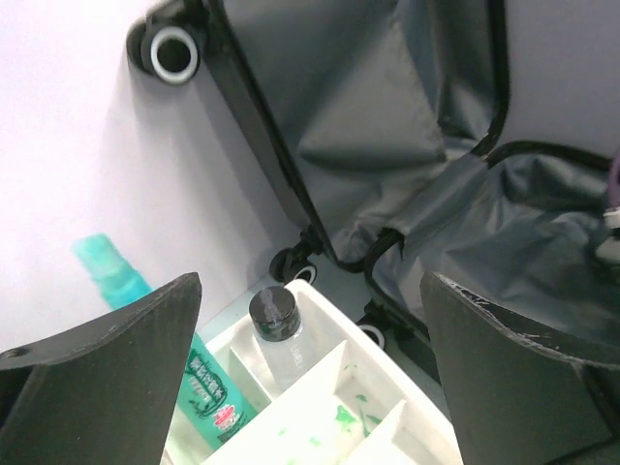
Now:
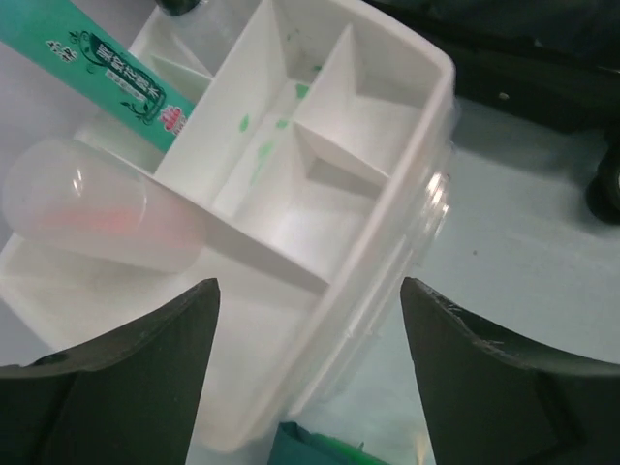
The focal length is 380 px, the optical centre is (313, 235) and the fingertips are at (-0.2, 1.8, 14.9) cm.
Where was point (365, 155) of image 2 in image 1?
out of view
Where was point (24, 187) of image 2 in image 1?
out of view
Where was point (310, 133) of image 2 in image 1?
out of view
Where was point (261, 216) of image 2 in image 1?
out of view
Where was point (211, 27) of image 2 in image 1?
[288, 350]
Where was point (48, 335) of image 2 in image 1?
out of view
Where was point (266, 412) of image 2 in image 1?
out of view
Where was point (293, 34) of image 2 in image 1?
[350, 366]
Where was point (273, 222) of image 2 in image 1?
out of view
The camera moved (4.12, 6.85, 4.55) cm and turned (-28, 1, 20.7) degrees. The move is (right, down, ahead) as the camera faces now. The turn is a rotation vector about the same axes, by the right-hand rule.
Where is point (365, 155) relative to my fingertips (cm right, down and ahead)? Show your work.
Same point in image 1: out of view, so can't triangulate
Depth ≈ 21.4 cm
Right of the camera = (x − centre x) × depth ÷ focal length = (365 − 313) × 21.4 ÷ 380 = 2.9 cm
Down from the camera = (y − centre y) × depth ÷ focal length = (155 − 235) × 21.4 ÷ 380 = -4.5 cm
Offset = (right, down, depth) − fingertips = (2.9, -4.5, 21.4) − (-0.2, 1.8, 14.9) = (3.1, -6.3, 6.5) cm
Between the fingers? no
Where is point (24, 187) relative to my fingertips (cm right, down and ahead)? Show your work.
Same point in image 1: out of view, so can't triangulate
Depth ≈ 15.9 cm
Right of the camera ≈ -12.3 cm
Down from the camera ≈ -2.0 cm
Offset = (right, down, depth) − fingertips = (-12.3, -2.0, 15.9) − (-0.2, 1.8, 14.9) = (-12.1, -3.8, 1.0) cm
Between the fingers? no
